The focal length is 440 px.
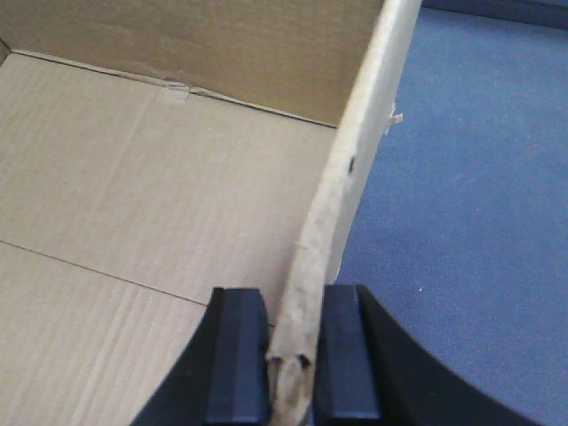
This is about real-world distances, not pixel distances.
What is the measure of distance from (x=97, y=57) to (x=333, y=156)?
29.7cm

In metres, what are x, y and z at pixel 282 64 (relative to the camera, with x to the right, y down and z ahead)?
(0.000, -0.086, 0.284)

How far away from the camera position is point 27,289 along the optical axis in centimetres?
29.2

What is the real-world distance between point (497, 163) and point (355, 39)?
431mm

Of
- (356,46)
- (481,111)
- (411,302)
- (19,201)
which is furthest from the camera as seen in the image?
(481,111)

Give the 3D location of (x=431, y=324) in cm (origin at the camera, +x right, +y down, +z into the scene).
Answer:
(15.7, 13.4, 47.0)

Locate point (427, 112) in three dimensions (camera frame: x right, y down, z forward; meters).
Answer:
(0.212, -0.126, 0.652)

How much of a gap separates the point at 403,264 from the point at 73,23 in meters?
0.400

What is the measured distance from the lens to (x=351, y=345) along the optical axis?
0.281 ft

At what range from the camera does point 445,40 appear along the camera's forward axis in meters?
0.744

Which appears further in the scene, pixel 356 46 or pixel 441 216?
pixel 441 216

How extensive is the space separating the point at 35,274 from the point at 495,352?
423 millimetres

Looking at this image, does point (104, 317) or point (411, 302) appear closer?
point (104, 317)

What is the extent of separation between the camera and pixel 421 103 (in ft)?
2.175

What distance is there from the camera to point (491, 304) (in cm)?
47.9

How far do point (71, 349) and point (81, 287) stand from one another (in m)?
0.038

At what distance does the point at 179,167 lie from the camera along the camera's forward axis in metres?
0.319

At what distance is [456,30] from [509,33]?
8.6cm

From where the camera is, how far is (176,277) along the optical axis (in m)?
0.288

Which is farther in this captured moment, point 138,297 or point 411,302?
point 411,302

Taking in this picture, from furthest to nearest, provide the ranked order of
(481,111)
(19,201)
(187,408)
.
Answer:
1. (481,111)
2. (19,201)
3. (187,408)

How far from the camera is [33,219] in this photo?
12.25 inches

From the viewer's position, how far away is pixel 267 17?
25.3 cm
